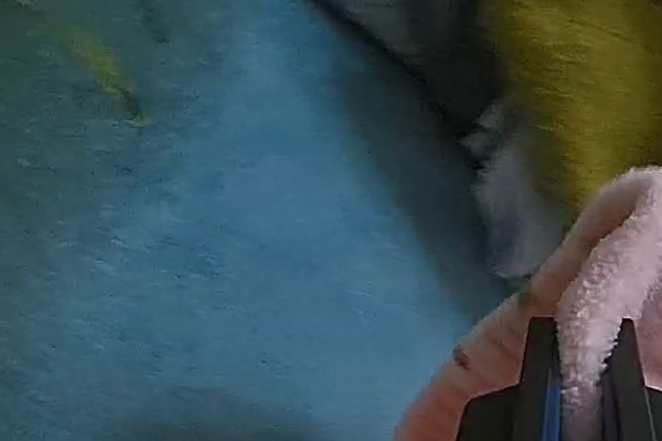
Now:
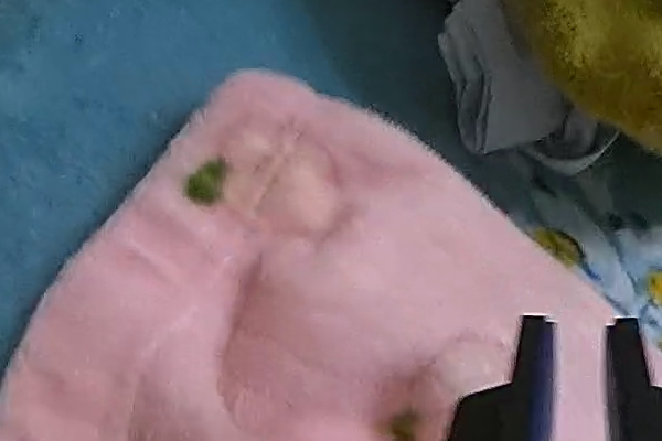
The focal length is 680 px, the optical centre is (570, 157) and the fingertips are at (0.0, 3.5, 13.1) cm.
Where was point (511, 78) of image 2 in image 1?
[538, 222]
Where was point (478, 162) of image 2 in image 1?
[510, 284]
